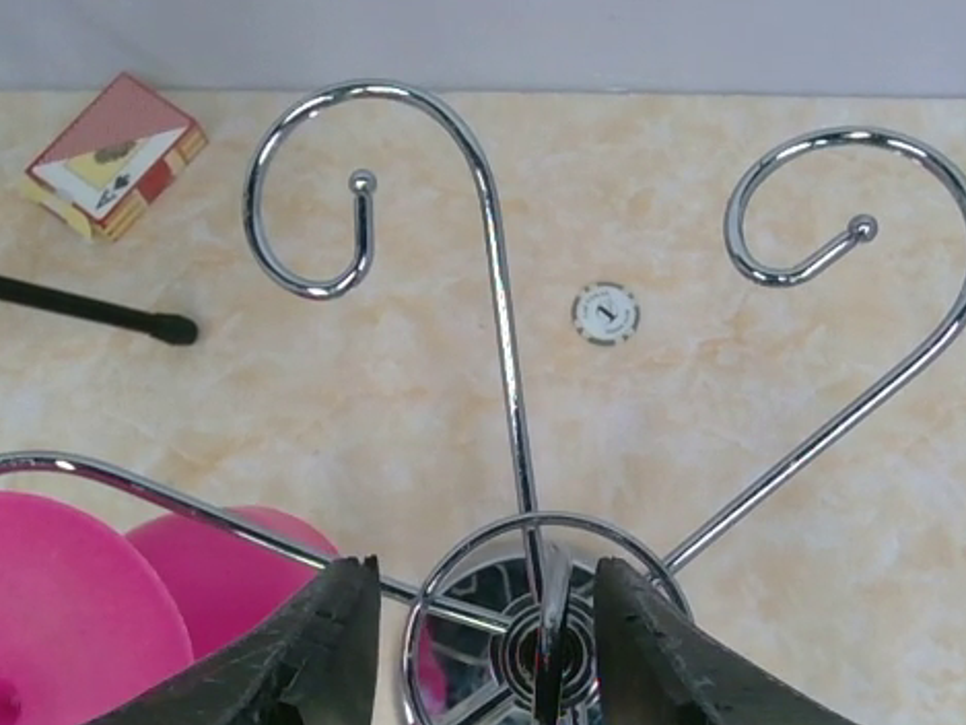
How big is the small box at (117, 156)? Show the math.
Physical size ≈ 9.7 cm
Edge pixels: (60, 216), (169, 104)
Apparent size = √((169 − 60)² + (216 − 104)²) = 156 px
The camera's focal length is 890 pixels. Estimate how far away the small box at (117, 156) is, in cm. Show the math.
Distance from the camera = focal length × physical size / apparent size = 890 × 9.7 / 156 = 55.3 cm
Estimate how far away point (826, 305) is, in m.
0.54
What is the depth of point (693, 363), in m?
0.53
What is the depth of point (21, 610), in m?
0.16
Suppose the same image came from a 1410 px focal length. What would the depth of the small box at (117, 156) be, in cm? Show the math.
Distance from the camera = focal length × physical size / apparent size = 1410 × 9.7 / 156 = 87.7 cm
